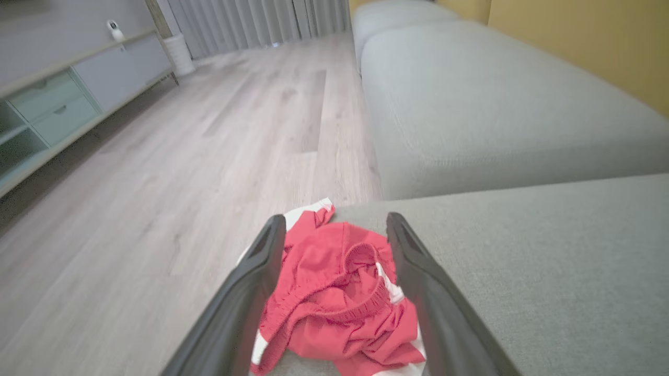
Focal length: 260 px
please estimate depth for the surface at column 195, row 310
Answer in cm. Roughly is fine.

Around 69 cm

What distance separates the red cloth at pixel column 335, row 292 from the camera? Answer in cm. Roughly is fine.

Around 25 cm

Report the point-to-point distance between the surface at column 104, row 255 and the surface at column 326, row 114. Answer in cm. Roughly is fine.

Around 121 cm

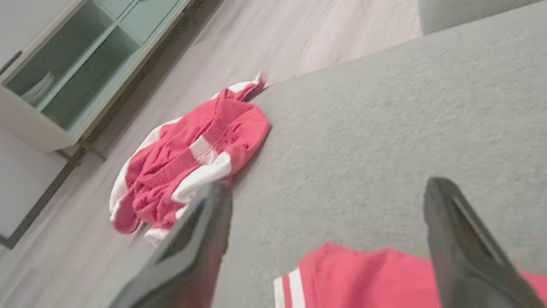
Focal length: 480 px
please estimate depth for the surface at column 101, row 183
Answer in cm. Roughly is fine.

Around 203 cm

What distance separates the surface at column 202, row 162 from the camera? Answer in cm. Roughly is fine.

Around 45 cm

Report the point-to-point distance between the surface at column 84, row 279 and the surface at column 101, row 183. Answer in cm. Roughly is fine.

Around 59 cm

